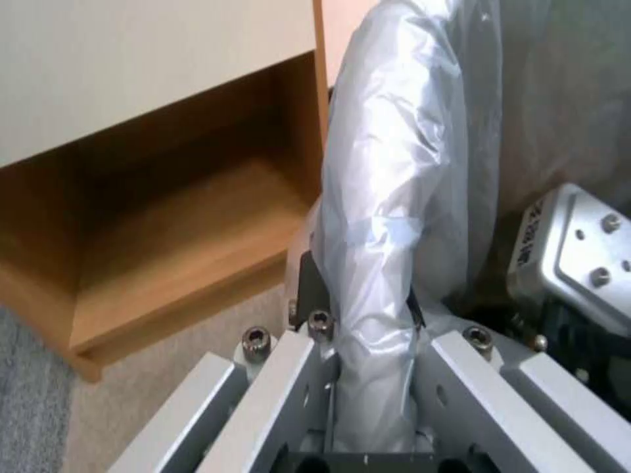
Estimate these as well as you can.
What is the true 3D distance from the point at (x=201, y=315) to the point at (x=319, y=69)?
0.330 m
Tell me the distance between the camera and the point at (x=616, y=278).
0.118 m
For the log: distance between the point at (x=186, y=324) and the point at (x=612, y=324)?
0.498 m
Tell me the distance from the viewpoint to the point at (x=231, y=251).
0.491 m
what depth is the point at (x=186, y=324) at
0.501 m
